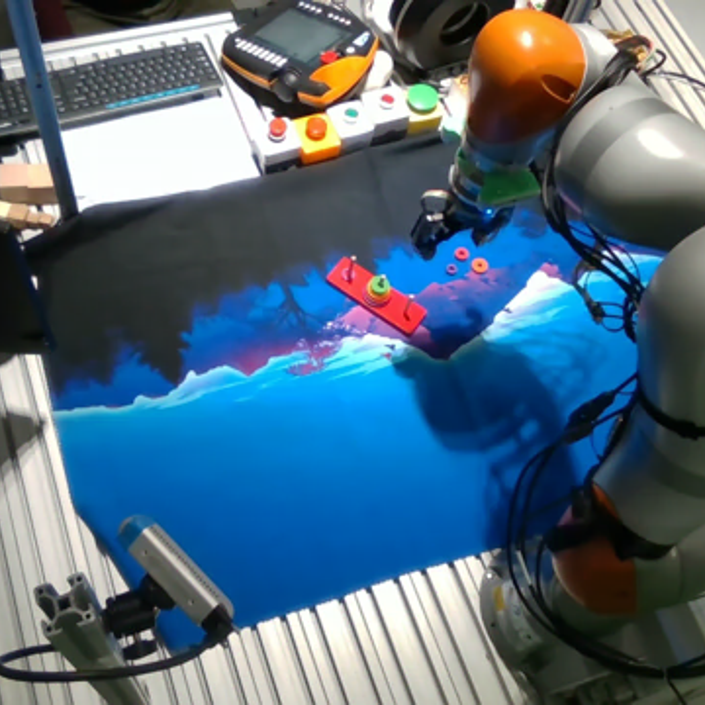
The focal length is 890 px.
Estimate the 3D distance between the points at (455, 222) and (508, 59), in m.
0.323
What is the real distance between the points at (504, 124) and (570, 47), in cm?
10.6
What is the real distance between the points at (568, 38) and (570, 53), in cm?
2.1
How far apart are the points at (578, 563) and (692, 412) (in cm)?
25.3
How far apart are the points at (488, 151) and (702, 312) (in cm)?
43.8
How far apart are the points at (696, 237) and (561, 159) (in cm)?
19.5
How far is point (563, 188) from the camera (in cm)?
90.9
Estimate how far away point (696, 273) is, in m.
0.716
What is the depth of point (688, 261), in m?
0.726
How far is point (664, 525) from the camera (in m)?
0.892
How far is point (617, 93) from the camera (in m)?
0.878
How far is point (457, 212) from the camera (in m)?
1.220
